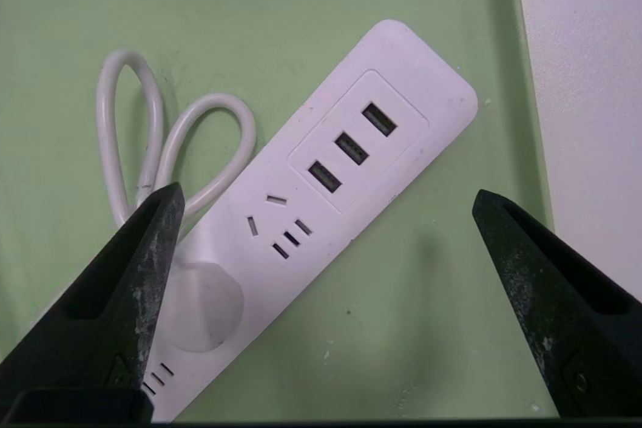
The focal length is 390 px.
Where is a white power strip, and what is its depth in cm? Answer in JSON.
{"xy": [389, 108], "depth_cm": 13.8}
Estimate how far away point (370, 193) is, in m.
0.14
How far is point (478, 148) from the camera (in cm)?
16.4
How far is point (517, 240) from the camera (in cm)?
9.8
